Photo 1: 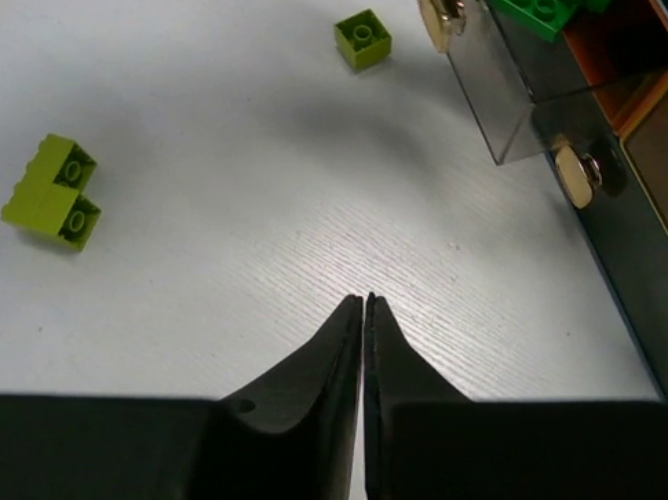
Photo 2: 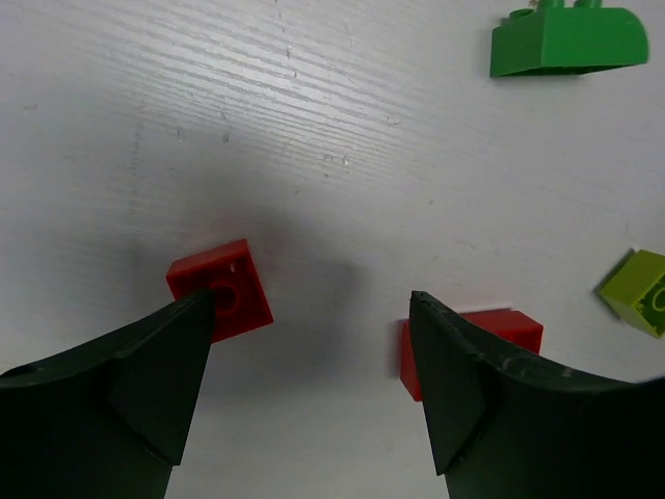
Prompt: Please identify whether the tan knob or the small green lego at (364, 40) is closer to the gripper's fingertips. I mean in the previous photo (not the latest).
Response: tan knob

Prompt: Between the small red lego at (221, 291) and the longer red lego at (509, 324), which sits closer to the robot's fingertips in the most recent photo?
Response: small red lego

